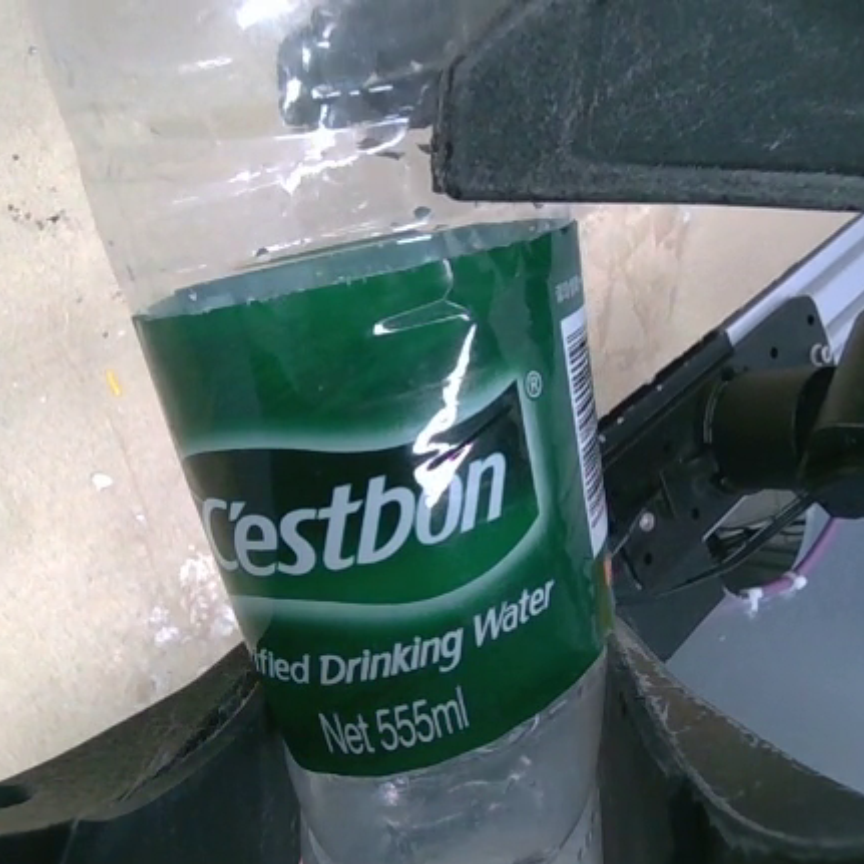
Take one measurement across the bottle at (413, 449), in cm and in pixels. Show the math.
Physical size ≈ 4.8 cm
Edges: (201, 513), (591, 397)
Apparent size = √((591 - 201)² + (513 - 397)²) = 407 px
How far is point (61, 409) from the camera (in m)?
0.284
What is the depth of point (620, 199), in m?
0.087
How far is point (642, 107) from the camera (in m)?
0.084
